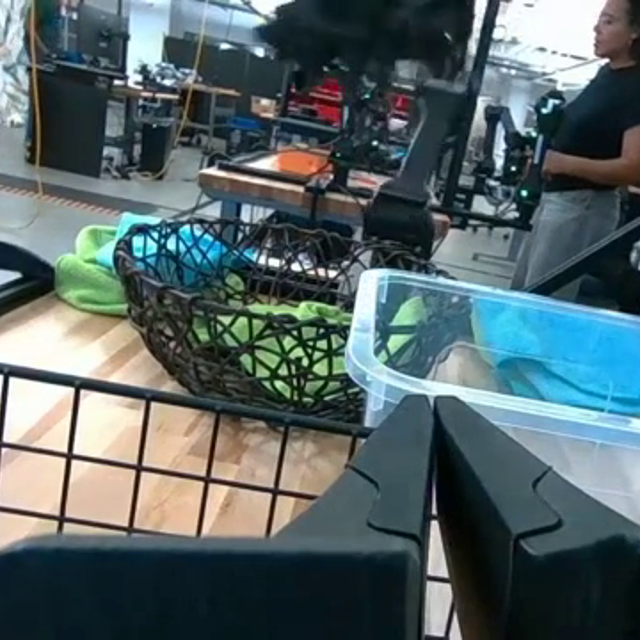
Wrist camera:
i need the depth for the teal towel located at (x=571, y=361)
42.6 cm, roughly.
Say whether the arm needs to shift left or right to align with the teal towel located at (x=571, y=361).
The teal towel located at (x=571, y=361)? right.
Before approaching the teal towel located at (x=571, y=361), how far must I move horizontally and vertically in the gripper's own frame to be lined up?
You'd move 12.8 cm to the right and 11.6 cm down.
